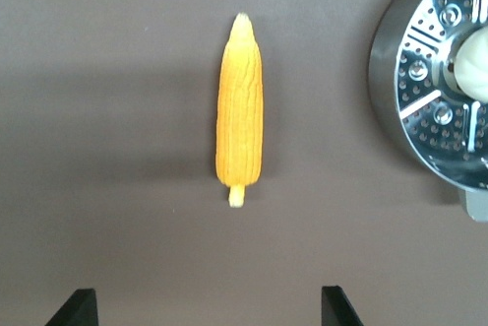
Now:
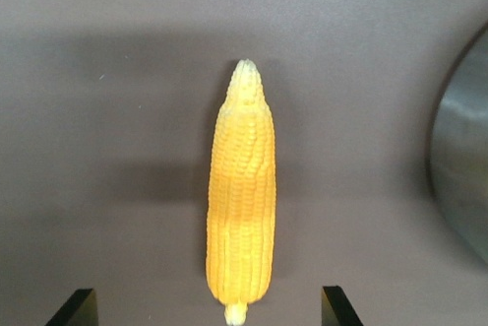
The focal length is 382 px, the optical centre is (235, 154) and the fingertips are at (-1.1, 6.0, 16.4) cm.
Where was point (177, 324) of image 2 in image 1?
[194, 216]
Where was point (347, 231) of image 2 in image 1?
[315, 141]
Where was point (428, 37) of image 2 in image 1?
[363, 0]
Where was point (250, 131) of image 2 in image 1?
[245, 58]
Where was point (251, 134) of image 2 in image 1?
[245, 60]
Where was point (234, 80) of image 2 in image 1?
[235, 26]
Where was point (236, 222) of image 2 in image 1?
[236, 121]
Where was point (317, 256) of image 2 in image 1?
[294, 160]
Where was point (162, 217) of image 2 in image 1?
[185, 130]
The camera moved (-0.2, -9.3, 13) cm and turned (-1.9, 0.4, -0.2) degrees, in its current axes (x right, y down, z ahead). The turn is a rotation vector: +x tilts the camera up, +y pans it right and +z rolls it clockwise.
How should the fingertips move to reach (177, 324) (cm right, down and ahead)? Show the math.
Same point in image 1: (194, 216)
Lens distortion: small
Without the rotation = (194, 216) rotated by (1.9, -0.4, 0.2) degrees = (191, 203)
Shift in y = 203 − 324 = -121 px
Pixels from centre = 203 − 154 = 49 px
Depth = (focal length × move down − pixels from centre × move ahead) / shift = (382 × (-9.3) − 49 × 13) / (-121) = (-3552.6 − 637) / (-121) = -4189.6 / (-121) = 34.6 cm
Right of the camera = (x − centre x) × depth / focal length = (177 − 235) × 34.6 / 382 = -5.3 cm
Down from the camera = (y − centre y) × depth / focal length = (324 − 154) × 34.6 / 382 = 15.4 cm
From the fingertips = (right, down, depth) − fingertips = (-5.3, 15.4, 34.6) − (-1.1, 6.0, 16.4) = (-4.2, 9.4, 18.2) cm
Between the fingers? no
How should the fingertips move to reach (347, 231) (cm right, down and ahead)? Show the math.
Same point in image 1: (315, 141)
Lens distortion: small
Without the rotation = (315, 141) rotated by (1.9, -0.4, 0.2) degrees = (312, 129)
Shift in y = 129 − 231 = -102 px
Pixels from centre = 129 − 154 = -25 px
Depth = (focal length × move down − pixels from centre × move ahead) / shift = (382 × (-9.3) − (-25) × 13) / (-102) = (-3552.6 − (-325)) / (-102) = -3227.6 / (-102) = 31.6 cm
Right of the camera = (x − centre x) × depth / focal length = (347 − 235) × 31.6 / 382 = 9.3 cm
Down from the camera = (y − centre y) × depth / focal length = (231 − 154) × 31.6 / 382 = 6.4 cm
From the fingertips = (right, down, depth) − fingertips = (9.3, 6.4, 31.6) − (-1.1, 6.0, 16.4) = (10.4, 0.4, 15.2) cm
Between the fingers? no
